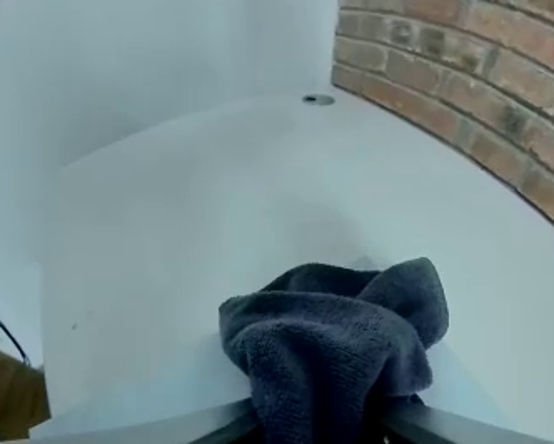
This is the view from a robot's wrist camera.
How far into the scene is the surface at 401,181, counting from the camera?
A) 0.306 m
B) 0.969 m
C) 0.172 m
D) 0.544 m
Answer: A
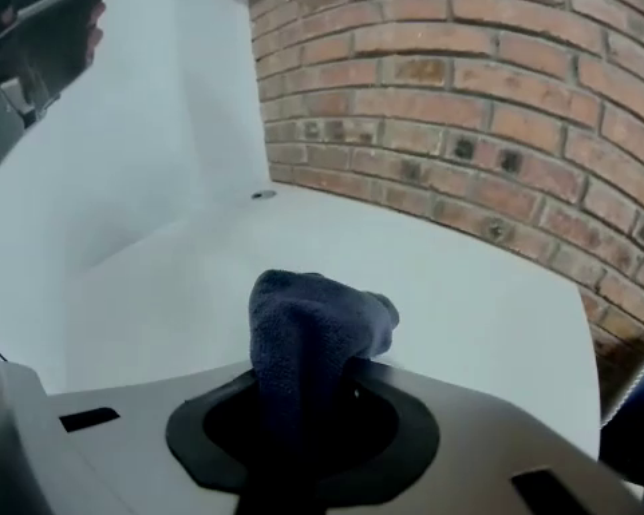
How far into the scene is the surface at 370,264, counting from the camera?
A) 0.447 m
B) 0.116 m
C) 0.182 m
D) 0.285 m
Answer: D
